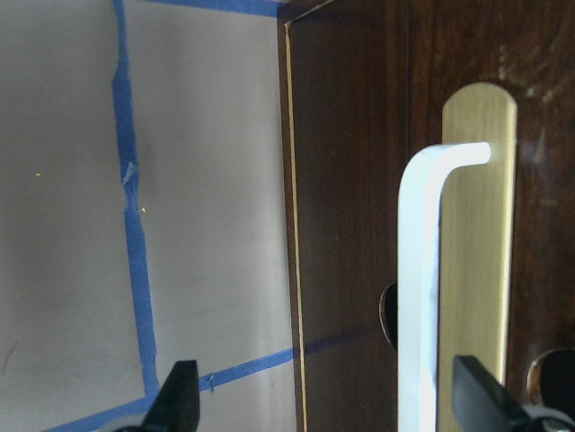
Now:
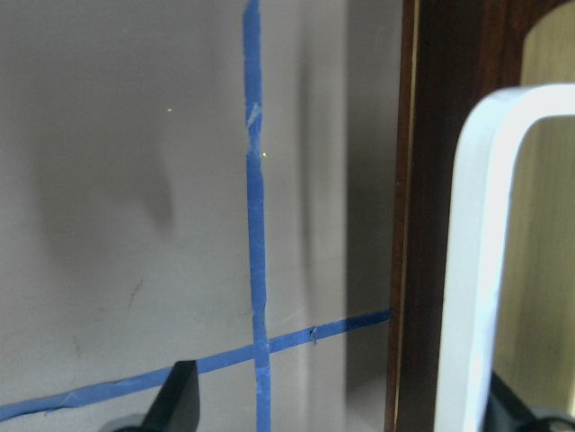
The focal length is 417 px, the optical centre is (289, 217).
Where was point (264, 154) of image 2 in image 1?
[143, 209]
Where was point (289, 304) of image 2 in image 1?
[182, 354]
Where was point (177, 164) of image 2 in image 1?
[48, 225]
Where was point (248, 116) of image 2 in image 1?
[123, 175]
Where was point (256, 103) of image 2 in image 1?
[131, 162]
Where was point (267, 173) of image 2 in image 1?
[148, 227]
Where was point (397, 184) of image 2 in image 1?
[288, 228]
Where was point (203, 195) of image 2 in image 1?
[79, 253]
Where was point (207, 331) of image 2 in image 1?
[93, 388]
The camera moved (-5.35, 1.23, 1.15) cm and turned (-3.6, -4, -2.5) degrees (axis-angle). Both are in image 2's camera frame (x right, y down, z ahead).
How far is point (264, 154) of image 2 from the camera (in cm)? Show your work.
Same point in image 1: (143, 209)
Lens distortion: small
Without the rotation = (143, 209) rotated by (3.6, 4, 2.5) degrees = (176, 178)
Parallax in x = 176 − 264 = -88 px
Pixels from centre = 176 − 289 = -113 px
Depth = (focal length × move right − pixels from centre × move ahead) ÷ parallax = (417 × (-5.35) − (-113) × 1.15) ÷ (-88) = (-2230.95 − (-129.95)) ÷ (-88) = -2101 ÷ (-88) = 23.9 cm
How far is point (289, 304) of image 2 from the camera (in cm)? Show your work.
Same point in image 1: (182, 354)
Lens distortion: small
Without the rotation = (182, 354) rotated by (3.6, 4, 2.5) degrees = (209, 320)
Parallax in x = 209 − 289 = -80 px
Pixels from centre = 209 − 289 = -80 px
Depth = (focal length × move right − pixels from centre × move ahead) ÷ parallax = (417 × (-5.35) − (-80) × 1.15) ÷ (-80) = (-2230.95 − (-92)) ÷ (-80) = -2138.95 ÷ (-80) = 26.7 cm
